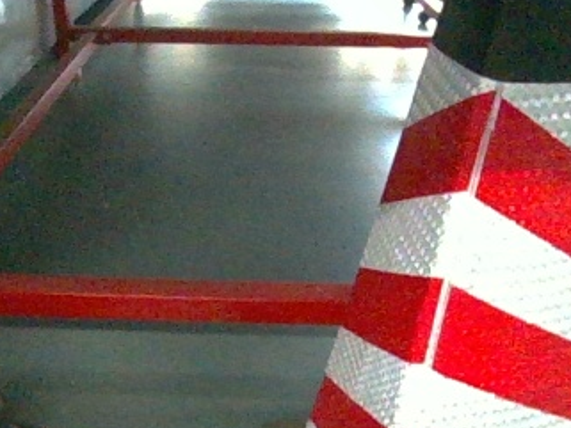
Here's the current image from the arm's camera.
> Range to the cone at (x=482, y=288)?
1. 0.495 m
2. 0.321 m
1
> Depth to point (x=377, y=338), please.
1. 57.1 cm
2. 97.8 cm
1
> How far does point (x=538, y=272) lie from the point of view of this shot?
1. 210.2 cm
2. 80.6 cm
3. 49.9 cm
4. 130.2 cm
3
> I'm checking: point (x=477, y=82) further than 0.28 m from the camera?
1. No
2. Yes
2
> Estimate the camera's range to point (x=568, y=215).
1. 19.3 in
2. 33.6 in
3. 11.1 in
1
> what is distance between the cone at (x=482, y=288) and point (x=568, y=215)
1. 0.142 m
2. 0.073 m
2
